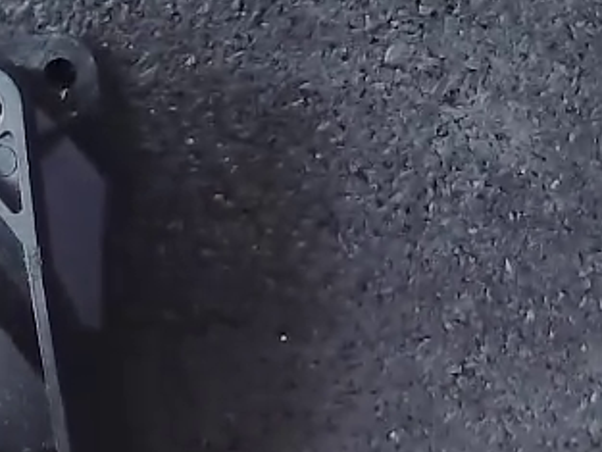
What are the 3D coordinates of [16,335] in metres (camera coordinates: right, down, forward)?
(-0.032, 0.012, 0.114)

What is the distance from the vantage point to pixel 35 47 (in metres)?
0.127

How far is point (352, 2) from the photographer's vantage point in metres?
0.126

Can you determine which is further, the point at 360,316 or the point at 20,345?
the point at 360,316

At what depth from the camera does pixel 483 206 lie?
0.430 ft

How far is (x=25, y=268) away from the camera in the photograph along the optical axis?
10.6 cm

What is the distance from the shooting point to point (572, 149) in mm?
128

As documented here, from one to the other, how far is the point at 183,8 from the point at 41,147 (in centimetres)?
3.0

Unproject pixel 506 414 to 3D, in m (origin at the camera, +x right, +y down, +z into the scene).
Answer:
(0.027, 0.025, 0.138)

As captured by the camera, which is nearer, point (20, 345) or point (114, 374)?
point (20, 345)

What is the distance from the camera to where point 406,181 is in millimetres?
131

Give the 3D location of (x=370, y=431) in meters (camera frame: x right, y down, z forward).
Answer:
(0.009, 0.028, 0.141)

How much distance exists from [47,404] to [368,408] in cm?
4.5

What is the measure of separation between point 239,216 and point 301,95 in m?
0.017

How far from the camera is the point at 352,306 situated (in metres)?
0.136

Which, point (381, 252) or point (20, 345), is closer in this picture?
point (20, 345)

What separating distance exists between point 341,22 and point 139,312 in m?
0.046

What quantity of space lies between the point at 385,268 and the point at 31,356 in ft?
0.152

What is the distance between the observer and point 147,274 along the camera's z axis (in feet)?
0.449

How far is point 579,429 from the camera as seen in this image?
138 mm

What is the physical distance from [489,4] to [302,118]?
0.027 meters
